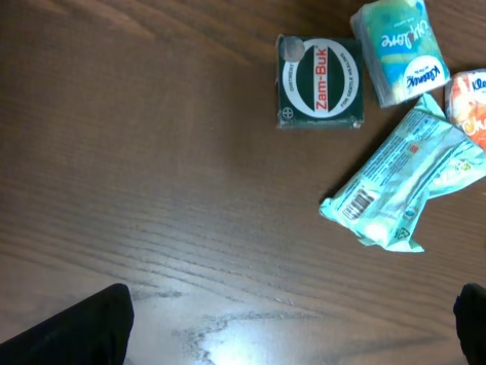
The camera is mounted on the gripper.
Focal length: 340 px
Aiming the end effector at the small box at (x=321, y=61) requires, in the camera image, a move up.
The left/right displacement of the barcode relative to the tool tip is 5.3 centimeters right.
The lateral shift required before the jaws line up with the teal wrapper at (x=427, y=162) is 9.8 centimeters right.
The approach depth from the fingertips to the barcode is about 14.4 centimeters.
Relative to the jaws, the side-to-side position of the small box is 2.0 centimeters right.
The remaining forward travel before the fingers are even with the teal wrapper at (x=427, y=162) is 15.3 centimeters.
